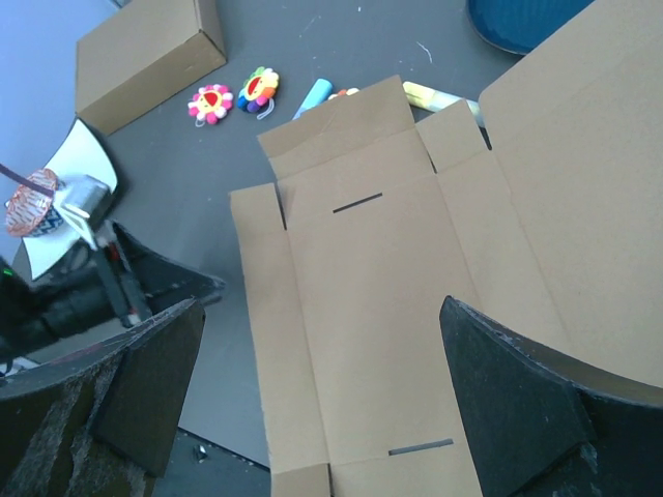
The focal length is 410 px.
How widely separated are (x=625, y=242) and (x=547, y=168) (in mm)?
94

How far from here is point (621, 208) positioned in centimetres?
34.7

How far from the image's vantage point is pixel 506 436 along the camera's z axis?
0.096 m

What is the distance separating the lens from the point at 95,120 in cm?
67.0

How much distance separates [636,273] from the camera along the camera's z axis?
337mm

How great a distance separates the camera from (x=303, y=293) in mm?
457

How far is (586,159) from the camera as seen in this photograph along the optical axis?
14.26 inches

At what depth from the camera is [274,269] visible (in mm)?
477

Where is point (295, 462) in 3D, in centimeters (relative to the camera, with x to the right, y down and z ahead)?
(-3.5, 20.8, 39.9)

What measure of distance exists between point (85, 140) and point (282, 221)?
0.442 metres

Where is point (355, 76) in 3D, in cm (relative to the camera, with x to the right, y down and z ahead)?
(3.2, -22.8, 52.3)

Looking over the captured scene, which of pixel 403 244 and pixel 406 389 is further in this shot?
pixel 403 244

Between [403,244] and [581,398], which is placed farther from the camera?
[403,244]

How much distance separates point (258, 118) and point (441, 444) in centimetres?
46.1

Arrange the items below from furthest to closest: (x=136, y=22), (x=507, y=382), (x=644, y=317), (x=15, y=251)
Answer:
(x=15, y=251), (x=136, y=22), (x=644, y=317), (x=507, y=382)

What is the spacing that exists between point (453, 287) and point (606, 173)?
166mm

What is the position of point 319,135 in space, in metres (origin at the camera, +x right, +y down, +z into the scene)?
(-0.015, -0.145, 0.504)

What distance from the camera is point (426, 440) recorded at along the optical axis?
0.363 meters

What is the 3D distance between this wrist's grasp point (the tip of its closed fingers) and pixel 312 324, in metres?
0.298

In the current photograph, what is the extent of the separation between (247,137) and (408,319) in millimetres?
342

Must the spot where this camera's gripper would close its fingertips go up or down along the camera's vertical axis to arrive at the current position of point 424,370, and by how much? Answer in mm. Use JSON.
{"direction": "down", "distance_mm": 91}

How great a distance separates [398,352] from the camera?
396 millimetres

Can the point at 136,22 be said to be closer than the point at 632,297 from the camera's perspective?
No

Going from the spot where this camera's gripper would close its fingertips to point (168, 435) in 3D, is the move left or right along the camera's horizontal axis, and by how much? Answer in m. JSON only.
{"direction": "left", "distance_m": 0.044}

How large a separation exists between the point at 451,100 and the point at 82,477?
46.6 centimetres

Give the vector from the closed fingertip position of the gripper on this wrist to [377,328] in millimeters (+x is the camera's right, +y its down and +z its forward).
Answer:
(50, 57, 262)

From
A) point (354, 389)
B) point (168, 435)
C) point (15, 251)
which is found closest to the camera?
point (168, 435)
